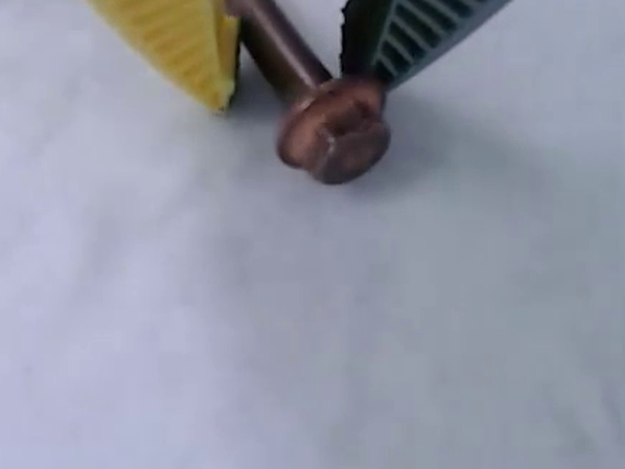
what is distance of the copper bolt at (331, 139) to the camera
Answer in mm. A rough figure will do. 108 millimetres.
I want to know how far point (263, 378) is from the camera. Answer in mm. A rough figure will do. 110 millimetres.
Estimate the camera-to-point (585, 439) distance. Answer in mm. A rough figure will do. 106 millimetres.
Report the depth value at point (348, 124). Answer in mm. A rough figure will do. 109 millimetres.
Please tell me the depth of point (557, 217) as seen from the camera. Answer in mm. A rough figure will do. 118 millimetres.
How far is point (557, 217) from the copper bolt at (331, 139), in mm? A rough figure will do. 44 millimetres.
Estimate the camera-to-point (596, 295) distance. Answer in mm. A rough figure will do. 114 millimetres.
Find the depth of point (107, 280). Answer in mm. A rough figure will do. 115 millimetres.
